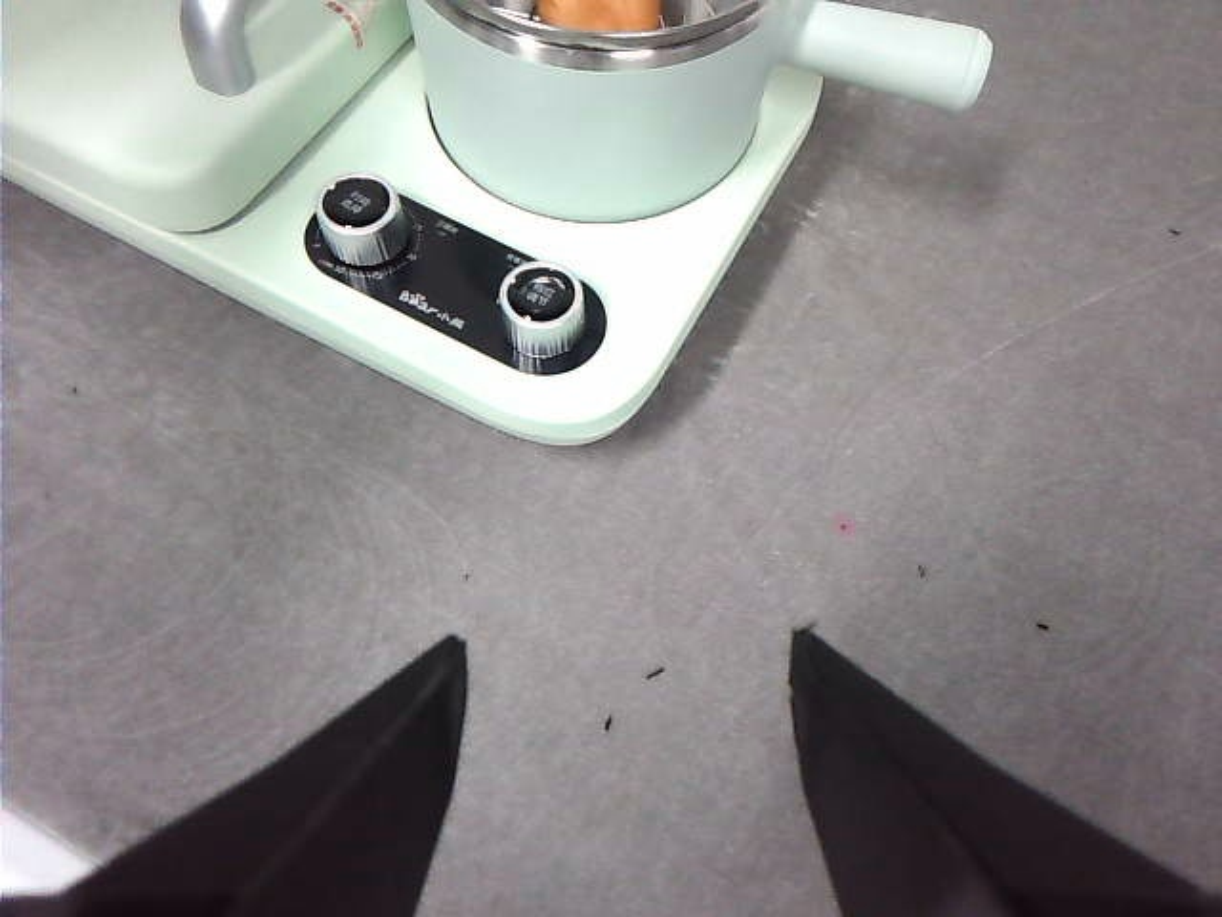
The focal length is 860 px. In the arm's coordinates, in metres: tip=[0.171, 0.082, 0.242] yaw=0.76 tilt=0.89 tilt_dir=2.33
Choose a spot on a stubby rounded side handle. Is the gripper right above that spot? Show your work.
Stubby rounded side handle: pixel (919, 58)
Spot straight below the gripper: (623, 835)
Offset right in the picture: about 0.113 m
Offset up in the picture: about 0.269 m
Picture right, in the arm's axes = (cos(yaw), sin(yaw)) = (cos(0.76), sin(0.76)) = (0.725, 0.689)
Picture up, in the arm's axes = (-sin(yaw), cos(yaw)) = (-0.689, 0.725)
Move = offset right * picture right + offset up * picture up = 0.113 * (0.725, 0.689) + 0.269 * (-0.689, 0.725) = (-0.103, 0.273) m
New position = tip + move = (0.171, 0.082) + (-0.103, 0.273) = (0.068, 0.355) m
Distance to move = sqrt((-0.103)^2 + 0.273^2) = 0.292 m
Lined up (within 0.02 m)? 0.292 >= 0.02, so no
